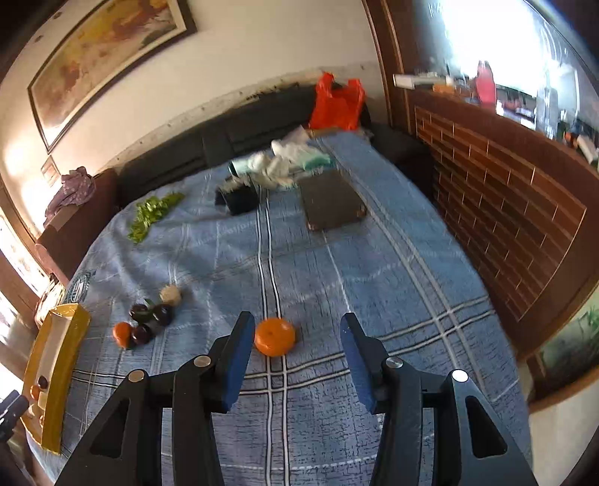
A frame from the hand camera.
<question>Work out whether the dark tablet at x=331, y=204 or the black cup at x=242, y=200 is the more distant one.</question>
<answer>black cup</answer>
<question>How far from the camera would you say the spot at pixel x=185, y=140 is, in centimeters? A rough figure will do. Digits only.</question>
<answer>129</answer>
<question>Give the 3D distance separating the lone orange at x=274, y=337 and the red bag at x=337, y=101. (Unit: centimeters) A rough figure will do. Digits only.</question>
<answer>106</answer>
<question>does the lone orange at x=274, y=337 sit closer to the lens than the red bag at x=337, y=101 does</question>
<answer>yes</answer>
